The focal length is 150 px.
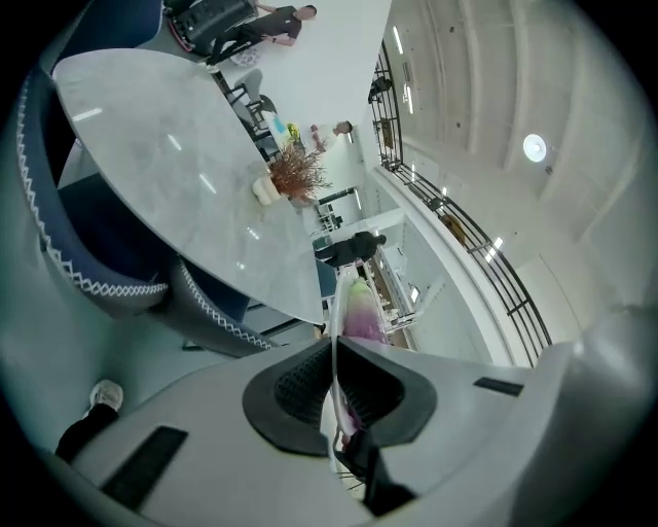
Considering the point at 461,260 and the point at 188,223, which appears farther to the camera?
the point at 461,260

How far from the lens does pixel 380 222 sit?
3.254 m

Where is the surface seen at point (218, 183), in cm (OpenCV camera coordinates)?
(-29.6, -20.5, 33.0)

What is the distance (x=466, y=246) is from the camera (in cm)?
265.4

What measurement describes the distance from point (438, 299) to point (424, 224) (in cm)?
181.3

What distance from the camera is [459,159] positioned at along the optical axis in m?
3.959

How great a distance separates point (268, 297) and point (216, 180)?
0.347 meters

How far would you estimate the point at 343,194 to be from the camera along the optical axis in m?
6.254

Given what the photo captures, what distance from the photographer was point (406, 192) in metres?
3.400

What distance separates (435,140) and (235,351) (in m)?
8.168

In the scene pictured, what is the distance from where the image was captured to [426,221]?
2.844 metres

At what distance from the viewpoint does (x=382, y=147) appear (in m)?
4.618

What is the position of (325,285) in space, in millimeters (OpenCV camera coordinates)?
(-41, 153, 999)

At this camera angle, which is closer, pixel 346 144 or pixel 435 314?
pixel 435 314

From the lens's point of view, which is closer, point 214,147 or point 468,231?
point 214,147

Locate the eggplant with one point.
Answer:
[359,311]

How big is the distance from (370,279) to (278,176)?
246.6 cm

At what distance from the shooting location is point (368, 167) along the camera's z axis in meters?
4.522
